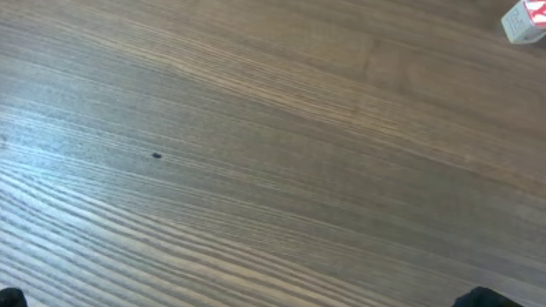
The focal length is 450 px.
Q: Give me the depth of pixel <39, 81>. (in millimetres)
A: 351 millimetres
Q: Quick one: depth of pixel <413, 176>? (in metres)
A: 0.377 metres
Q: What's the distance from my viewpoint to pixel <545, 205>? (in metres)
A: 0.387 metres
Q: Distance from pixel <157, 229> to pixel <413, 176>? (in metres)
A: 0.211 metres
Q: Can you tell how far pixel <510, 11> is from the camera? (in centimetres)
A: 43.8 centimetres
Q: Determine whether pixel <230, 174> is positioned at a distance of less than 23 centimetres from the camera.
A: No
